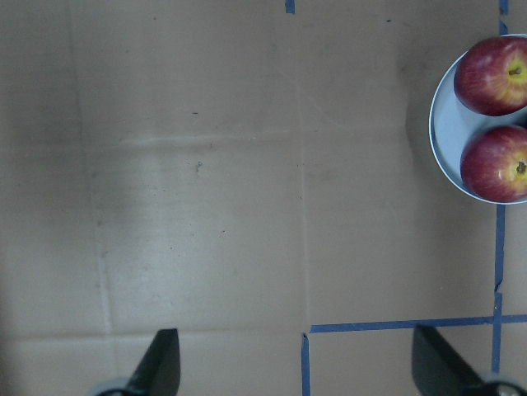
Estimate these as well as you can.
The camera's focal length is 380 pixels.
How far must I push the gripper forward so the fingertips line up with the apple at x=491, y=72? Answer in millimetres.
222
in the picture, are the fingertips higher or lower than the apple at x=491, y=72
lower
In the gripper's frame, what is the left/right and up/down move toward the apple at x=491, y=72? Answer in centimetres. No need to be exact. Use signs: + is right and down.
[+20, -16]
